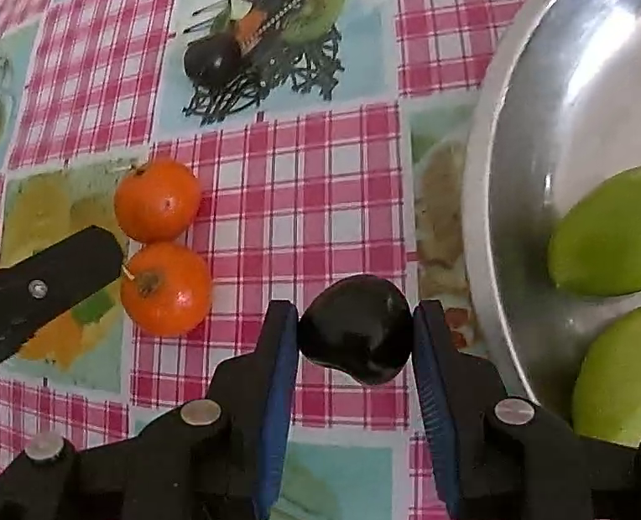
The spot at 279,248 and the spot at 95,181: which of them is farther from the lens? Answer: The spot at 95,181.
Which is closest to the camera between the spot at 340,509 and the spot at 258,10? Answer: The spot at 340,509.
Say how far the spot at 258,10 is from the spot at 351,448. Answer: 19.7 centimetres.
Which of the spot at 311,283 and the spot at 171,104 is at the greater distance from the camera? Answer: The spot at 171,104.
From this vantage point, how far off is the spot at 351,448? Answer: 17.4 centimetres.
